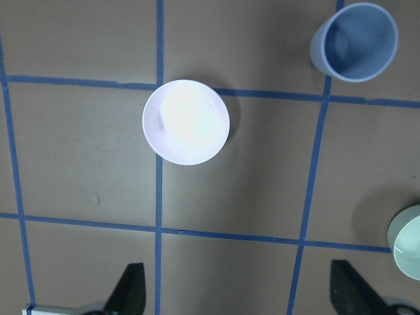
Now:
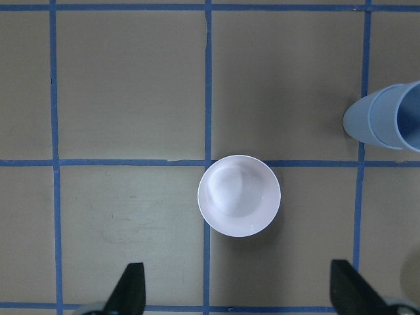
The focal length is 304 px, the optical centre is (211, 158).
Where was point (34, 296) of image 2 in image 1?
out of view
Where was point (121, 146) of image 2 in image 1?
[68, 63]
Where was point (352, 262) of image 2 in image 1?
[303, 198]
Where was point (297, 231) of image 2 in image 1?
[250, 164]
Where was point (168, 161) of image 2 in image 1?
[118, 83]
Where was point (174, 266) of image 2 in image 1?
[127, 189]
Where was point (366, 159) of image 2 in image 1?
[331, 94]
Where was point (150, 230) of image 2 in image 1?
[103, 152]
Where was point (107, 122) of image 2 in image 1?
[52, 35]
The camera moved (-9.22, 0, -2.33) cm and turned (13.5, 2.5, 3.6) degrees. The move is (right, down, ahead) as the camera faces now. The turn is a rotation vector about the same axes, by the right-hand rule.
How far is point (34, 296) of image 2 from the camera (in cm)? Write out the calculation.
Match in image 1: out of view, so can't triangulate
Estimated depth ≈ 49.7 cm
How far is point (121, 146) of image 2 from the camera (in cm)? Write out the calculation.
Match in image 1: (68, 63)
Lens distortion: small
Without the rotation = (68, 63) rotated by (-13.5, -2.5, -3.6) degrees = (54, 146)
Disparity in x = 54 − 121 = -67 px
Pixels from centre = 54 − 211 = -157 px
Depth = (focal length × move right − pixels from centre × move ahead) ÷ disparity = (304 × (-9.22) − (-157) × (-2.33)) ÷ (-67) = (-2802.88 − 365.81) ÷ (-67) = -3168.69 ÷ (-67) = 47.3 cm
